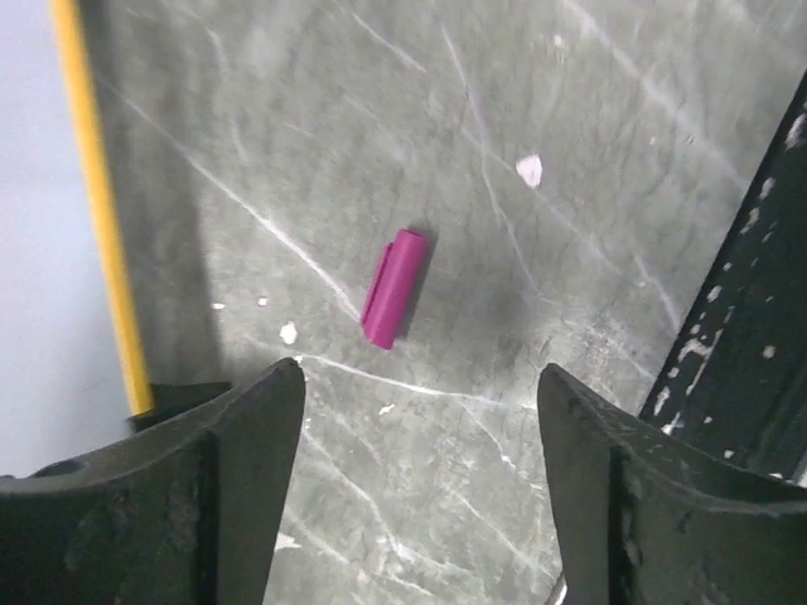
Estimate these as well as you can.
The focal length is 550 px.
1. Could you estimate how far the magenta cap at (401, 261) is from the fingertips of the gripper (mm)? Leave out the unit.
54
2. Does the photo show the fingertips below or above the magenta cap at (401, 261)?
below
